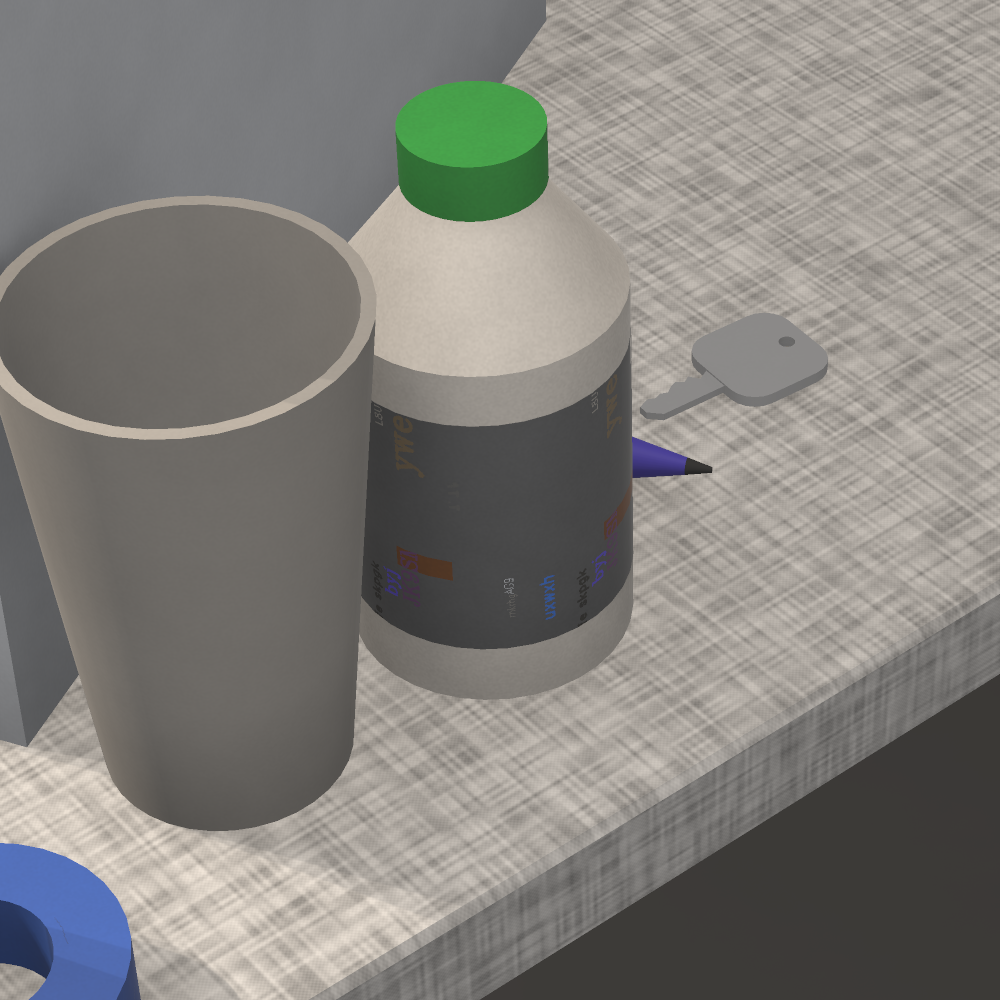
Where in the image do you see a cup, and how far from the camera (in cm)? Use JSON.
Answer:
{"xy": [205, 518], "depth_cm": 62.7}

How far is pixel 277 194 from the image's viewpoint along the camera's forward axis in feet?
2.541

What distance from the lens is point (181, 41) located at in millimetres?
708

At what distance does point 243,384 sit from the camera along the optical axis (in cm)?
68.9

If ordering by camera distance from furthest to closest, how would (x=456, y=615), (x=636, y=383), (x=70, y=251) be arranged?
(x=636, y=383) → (x=456, y=615) → (x=70, y=251)

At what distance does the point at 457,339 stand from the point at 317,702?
0.262 ft

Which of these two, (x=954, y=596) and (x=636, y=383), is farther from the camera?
(x=636, y=383)

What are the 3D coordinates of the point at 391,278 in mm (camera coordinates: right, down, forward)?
(-22, -44, 668)

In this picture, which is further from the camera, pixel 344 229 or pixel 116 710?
pixel 344 229

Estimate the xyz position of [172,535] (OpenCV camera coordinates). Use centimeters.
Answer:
(-6.1, 0.7, 63.0)

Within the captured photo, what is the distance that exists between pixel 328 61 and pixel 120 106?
0.350 ft

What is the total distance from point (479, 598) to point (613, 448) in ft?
0.139

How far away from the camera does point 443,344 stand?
66.4 centimetres

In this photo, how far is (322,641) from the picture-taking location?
66.8cm

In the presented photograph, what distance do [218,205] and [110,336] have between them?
0.036 meters

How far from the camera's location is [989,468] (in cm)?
77.4

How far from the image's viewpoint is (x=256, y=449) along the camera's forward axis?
2.029 ft

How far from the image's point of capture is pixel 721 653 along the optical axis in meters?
0.730
